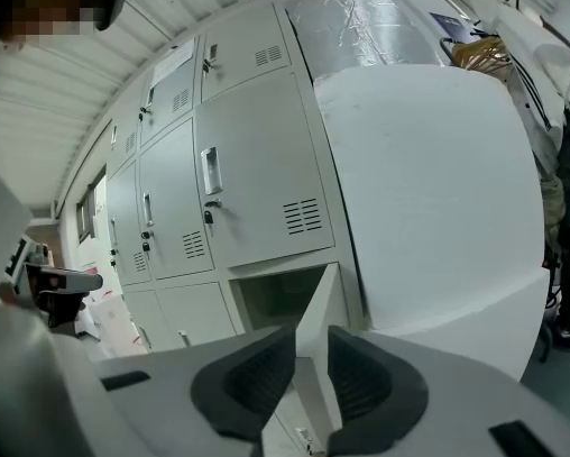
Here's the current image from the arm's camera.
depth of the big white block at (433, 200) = 22.2 centimetres.
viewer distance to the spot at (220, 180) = 36.5 centimetres.
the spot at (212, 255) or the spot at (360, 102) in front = The spot at (360, 102).
